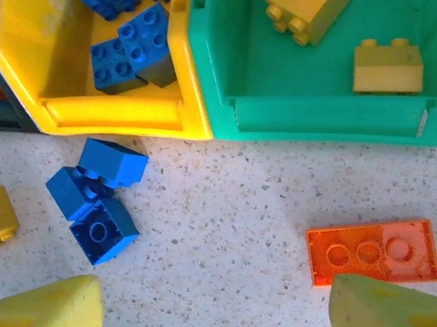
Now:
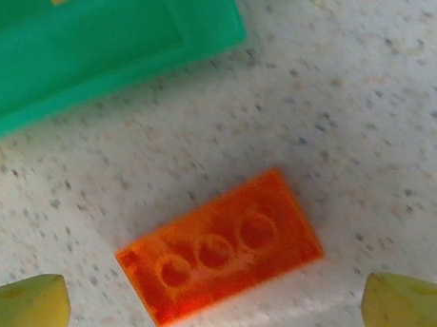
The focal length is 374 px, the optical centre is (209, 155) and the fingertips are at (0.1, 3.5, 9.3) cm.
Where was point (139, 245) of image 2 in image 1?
[322, 232]
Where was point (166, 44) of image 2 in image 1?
[403, 133]
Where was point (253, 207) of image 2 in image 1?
[403, 237]
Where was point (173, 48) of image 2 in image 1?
[406, 137]
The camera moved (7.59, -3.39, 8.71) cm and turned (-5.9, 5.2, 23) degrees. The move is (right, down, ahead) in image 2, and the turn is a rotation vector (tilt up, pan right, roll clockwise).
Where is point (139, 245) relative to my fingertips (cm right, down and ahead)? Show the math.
Match in image 1: (322, 232)
Lens distortion: small
Without the rotation = (322, 232) rotated by (5.9, -5.2, -23) degrees = (298, 150)
Shift in x = 298 - 139 = 159 px
Pixels from centre = 298 - 209 = 89 px
Depth = (focal length * move right - pixels from centre * move ahead) / shift = (374 * 7.59 - 89 * 8.71) / 159 = (2838.66 - 775.19) / 159 = 2063.47 / 159 = 13.0 cm
Right of the camera = (x - centre x) * depth / focal length = (139 - 209) * 13.0 / 374 = -2.4 cm
Down from the camera = (y - centre y) * depth / focal length = (245 - 155) * 13.0 / 374 = 3.1 cm
Offset = (right, down, depth) - fingertips = (-2.4, 3.1, 13.0) - (0.1, 3.5, 9.3) = (-2.5, -0.4, 3.7) cm
Between the fingers? no
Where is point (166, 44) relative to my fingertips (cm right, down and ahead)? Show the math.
Match in image 1: (403, 133)
Lens distortion: small
Without the rotation = (403, 133) rotated by (5.9, -5.2, -23) degrees = (335, 30)
Shift in x = 335 - 166 = 169 px
Pixels from centre = 335 - 209 = 126 px
Depth = (focal length * move right - pixels from centre * move ahead) / shift = (374 * 7.59 - 126 * 8.71) / 169 = (2838.66 - 1097.46) / 169 = 1741.2 / 169 = 10.3 cm
Right of the camera = (x - centre x) * depth / focal length = (166 - 209) * 10.3 / 374 = -1.2 cm
Down from the camera = (y - centre y) * depth / focal length = (44 - 155) * 10.3 / 374 = -3.1 cm
Offset = (right, down, depth) - fingertips = (-1.2, -3.1, 10.3) - (0.1, 3.5, 9.3) = (-1.3, -6.6, 1.0) cm
Between the fingers? no
